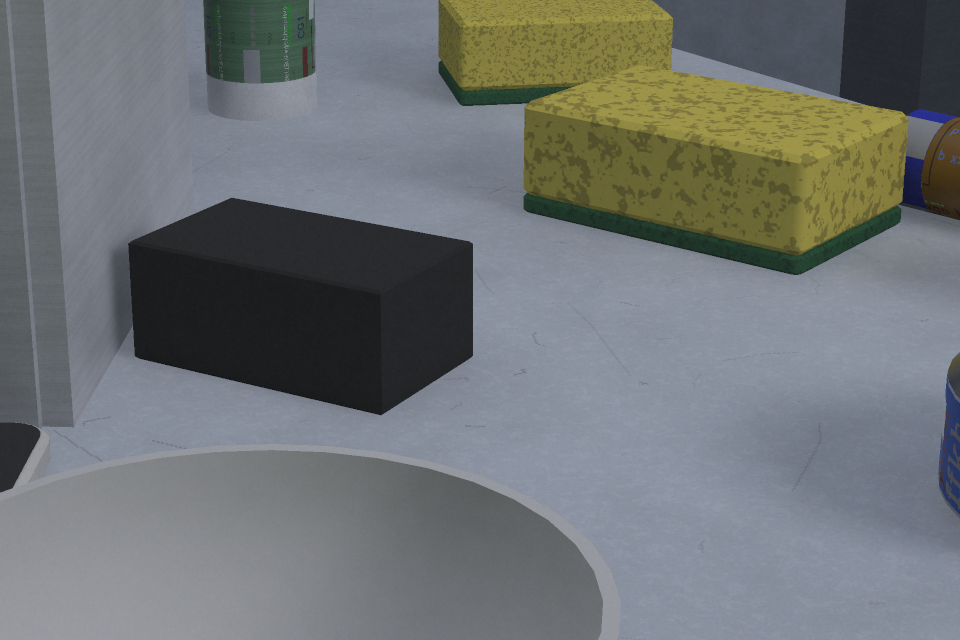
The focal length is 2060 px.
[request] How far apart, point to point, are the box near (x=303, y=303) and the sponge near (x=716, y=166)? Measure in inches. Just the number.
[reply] 6.6
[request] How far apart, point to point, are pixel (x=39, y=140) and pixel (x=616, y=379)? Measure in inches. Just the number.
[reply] 6.5
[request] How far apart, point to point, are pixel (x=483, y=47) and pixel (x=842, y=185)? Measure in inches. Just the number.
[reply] 8.5
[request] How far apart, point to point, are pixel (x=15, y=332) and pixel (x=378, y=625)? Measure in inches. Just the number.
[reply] 6.1
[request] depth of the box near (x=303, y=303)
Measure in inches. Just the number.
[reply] 20.9
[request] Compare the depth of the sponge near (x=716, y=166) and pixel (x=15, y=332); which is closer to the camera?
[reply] pixel (x=15, y=332)
